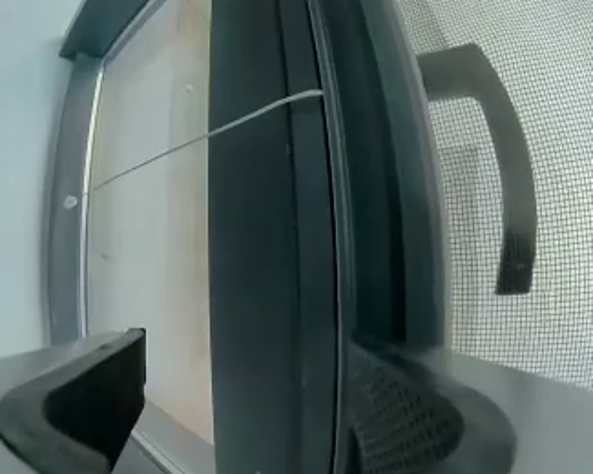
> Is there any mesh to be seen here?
Yes, there is a fine mesh on the right side.
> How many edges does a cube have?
Twelve edges
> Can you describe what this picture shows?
A close view of what looks like a dark-framed window or door with a thin pale cord across it, a mesh screen and a curved dark handle on the right, and gripper fingers at the bottom.
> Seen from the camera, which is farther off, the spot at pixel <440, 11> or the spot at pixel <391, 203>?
spot at pixel <440, 11>
